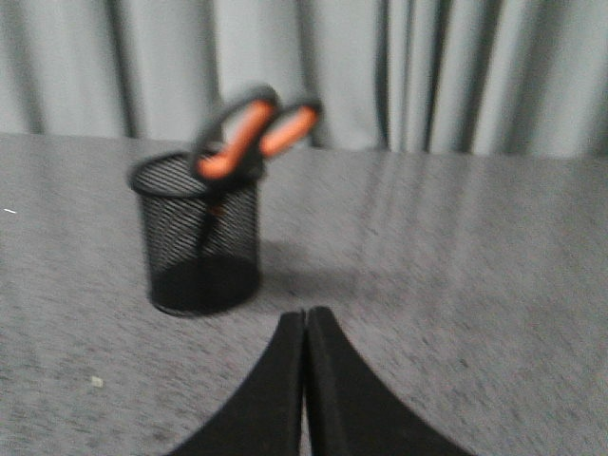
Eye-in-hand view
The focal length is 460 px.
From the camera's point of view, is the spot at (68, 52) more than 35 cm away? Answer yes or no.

Yes

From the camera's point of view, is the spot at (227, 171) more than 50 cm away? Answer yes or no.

No

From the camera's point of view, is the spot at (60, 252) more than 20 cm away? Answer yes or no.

Yes

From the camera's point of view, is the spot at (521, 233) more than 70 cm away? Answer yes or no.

No

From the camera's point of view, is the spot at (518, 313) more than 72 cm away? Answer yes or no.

No

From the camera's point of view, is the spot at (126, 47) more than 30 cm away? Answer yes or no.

Yes

